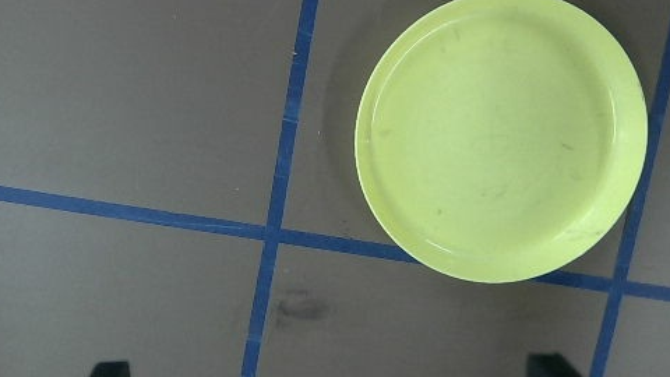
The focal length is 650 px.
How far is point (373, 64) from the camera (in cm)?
40.9
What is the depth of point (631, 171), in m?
0.409
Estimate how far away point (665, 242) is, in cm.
42.8
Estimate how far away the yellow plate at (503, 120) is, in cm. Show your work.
Real size ≈ 18.3 cm
Edge pixels: (355, 136), (645, 136)
Apparent size = 645 − 355 = 290 px
Distance = focal length × real size ÷ apparent size = 650 × 18.3 ÷ 290 = 41.0 cm
